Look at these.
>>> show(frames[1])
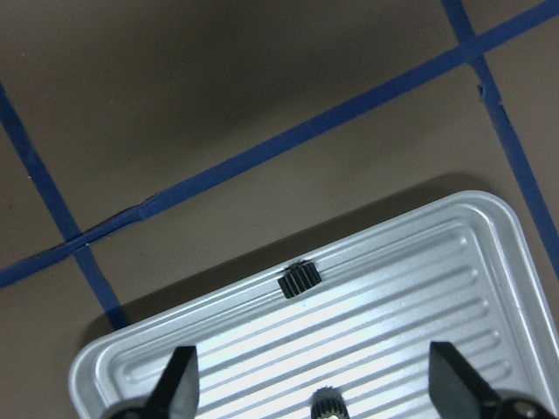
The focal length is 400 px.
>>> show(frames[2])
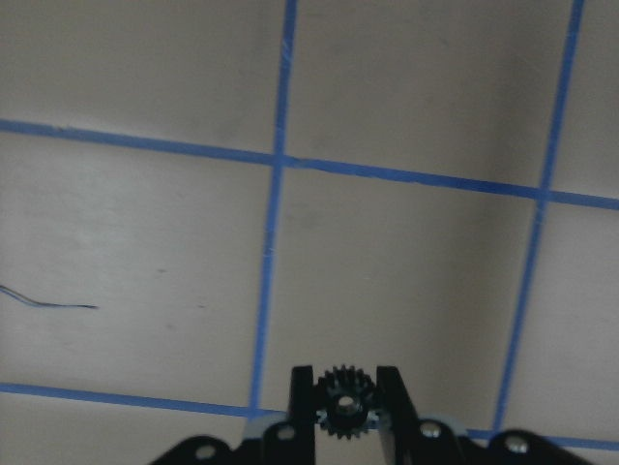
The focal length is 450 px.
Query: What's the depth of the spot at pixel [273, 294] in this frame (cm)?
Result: 41.1 cm
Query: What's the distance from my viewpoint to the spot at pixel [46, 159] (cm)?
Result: 38.3 cm
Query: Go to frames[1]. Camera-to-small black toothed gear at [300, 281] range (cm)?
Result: 21.7 cm
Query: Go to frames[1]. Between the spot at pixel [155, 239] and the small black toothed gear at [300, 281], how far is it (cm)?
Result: 8.3 cm
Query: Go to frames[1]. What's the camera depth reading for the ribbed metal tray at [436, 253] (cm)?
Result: 22.3 cm
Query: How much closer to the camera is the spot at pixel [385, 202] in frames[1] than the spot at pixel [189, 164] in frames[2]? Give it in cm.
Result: 16.5 cm
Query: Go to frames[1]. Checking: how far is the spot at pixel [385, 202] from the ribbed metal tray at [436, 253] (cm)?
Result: 4.0 cm
